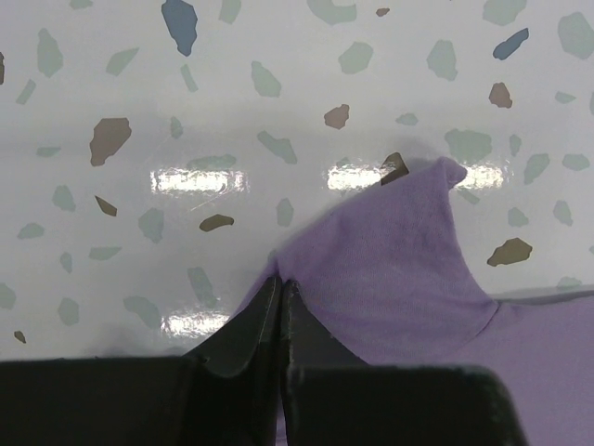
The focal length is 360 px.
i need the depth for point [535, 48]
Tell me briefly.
Looking through the camera, point [535, 48] is about 143 mm away.
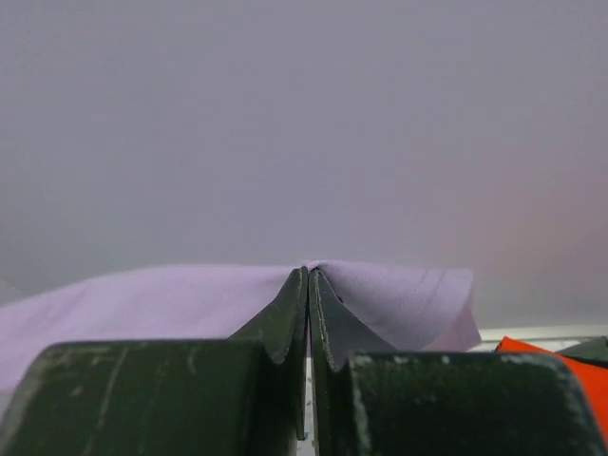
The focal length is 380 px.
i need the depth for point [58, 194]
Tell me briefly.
Looking through the camera, point [58, 194] is about 519 mm away.
